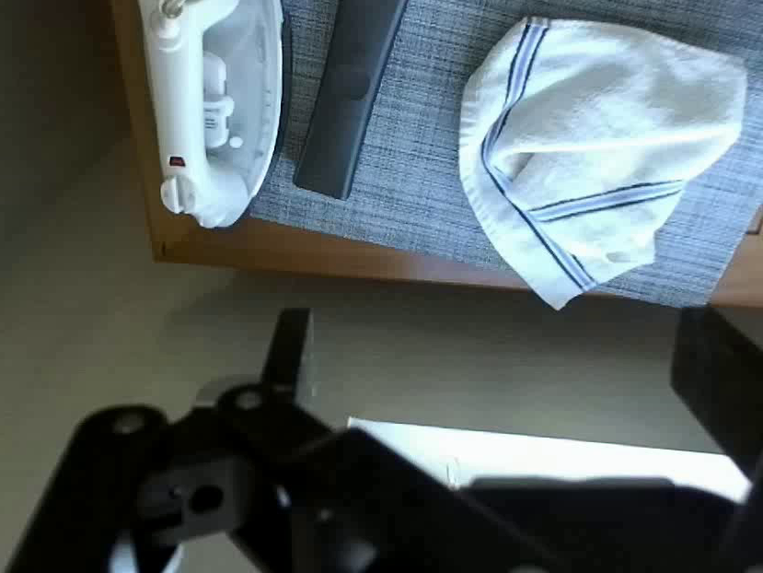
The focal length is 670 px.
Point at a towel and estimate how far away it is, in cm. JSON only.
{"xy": [600, 111], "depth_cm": 53.7}
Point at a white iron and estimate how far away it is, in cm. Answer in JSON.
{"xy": [232, 37], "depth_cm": 51.0}
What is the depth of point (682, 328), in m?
0.157
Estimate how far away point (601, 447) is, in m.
0.615
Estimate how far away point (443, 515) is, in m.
0.081
